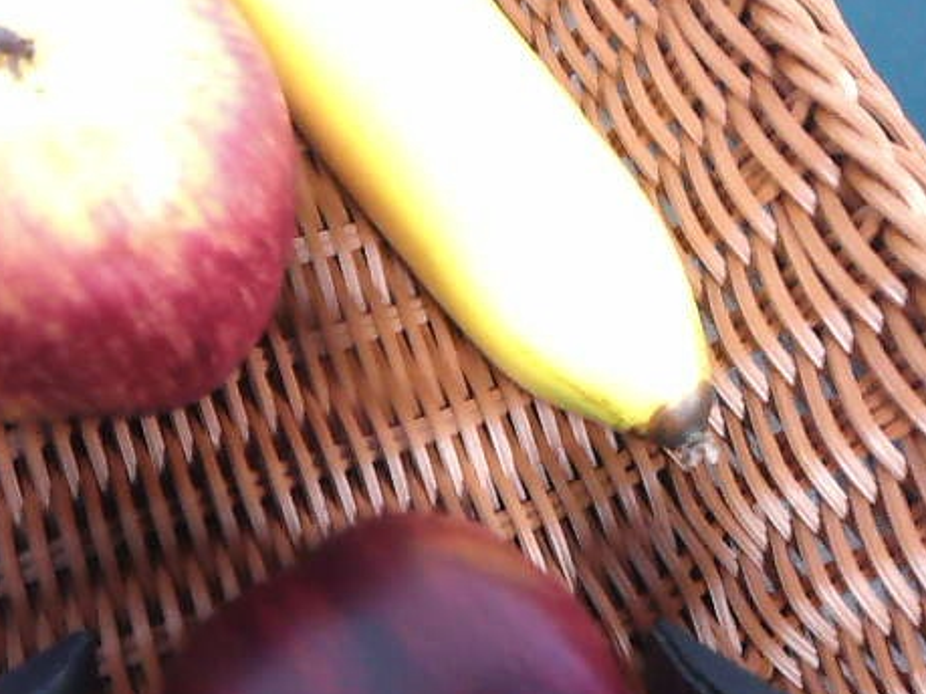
Which way, up or down in the wrist camera picture, should the jaws move so they point straight at the banana at x=446, y=128?
a: up
b: down
a
In the wrist camera image, does the gripper need to move up or down to point straight at the red-and-yellow apple at x=33, y=148?
a: down
b: up
b
In the photo, does the banana at x=446, y=128 appear to the left of the hand?
a: Yes
b: No
b
How far across, left or right, is the red-and-yellow apple at x=33, y=148 from the jaws?
a: right by 41 millimetres
b: left by 41 millimetres
b
tcp to the red-and-yellow apple at x=33, y=148 along the approach axis, how far
Give it in mm. Roughly is fine.
9 millimetres
